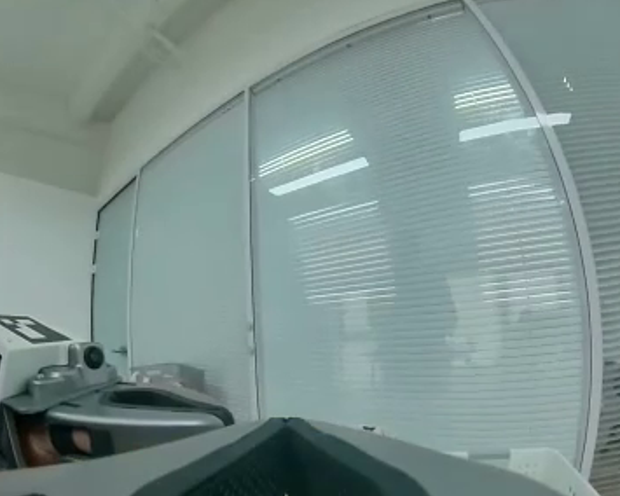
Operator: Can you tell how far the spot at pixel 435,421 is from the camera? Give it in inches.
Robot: Its depth is about 25.4 in.
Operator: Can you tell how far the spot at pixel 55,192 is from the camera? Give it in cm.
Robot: Its depth is about 182.8 cm.
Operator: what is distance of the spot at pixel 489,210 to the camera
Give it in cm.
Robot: About 70.1 cm.
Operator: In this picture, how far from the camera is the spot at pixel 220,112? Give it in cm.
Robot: The camera is 136.9 cm from the spot at pixel 220,112.
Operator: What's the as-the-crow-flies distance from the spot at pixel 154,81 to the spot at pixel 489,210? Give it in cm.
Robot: I'd say 268.5 cm.
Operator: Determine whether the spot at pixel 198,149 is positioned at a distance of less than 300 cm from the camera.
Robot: yes
